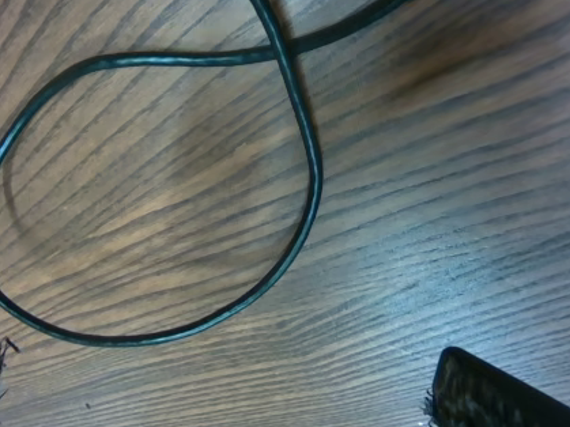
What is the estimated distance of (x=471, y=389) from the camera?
8.7 cm

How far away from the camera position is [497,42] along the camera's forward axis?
129 millimetres

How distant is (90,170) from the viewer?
0.572 feet

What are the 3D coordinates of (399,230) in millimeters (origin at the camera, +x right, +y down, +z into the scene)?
(39, 6, 161)

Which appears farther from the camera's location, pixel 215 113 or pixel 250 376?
pixel 250 376

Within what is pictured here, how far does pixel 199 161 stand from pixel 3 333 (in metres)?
0.178

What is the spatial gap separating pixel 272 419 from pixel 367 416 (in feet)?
0.153

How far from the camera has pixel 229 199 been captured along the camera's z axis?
0.551ft

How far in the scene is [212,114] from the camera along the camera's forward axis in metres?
0.154

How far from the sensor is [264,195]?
165 mm

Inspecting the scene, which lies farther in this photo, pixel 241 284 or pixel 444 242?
pixel 241 284

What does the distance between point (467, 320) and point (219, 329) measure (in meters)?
0.101

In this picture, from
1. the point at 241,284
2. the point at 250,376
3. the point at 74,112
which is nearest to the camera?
the point at 74,112

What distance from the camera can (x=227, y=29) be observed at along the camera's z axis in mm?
139

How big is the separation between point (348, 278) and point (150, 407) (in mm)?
144

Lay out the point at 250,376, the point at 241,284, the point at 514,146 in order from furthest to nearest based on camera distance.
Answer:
1. the point at 250,376
2. the point at 241,284
3. the point at 514,146

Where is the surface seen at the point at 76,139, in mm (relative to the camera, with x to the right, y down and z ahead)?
(-84, -30, 169)

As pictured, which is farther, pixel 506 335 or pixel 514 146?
pixel 506 335

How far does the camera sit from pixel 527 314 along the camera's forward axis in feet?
0.546

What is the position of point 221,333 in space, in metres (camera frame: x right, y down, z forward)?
(-0.030, 0.055, 0.201)

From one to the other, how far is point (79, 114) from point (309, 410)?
0.167 meters

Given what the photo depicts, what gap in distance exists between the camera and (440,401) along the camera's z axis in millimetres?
99

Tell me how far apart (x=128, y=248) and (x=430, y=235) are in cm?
12.2
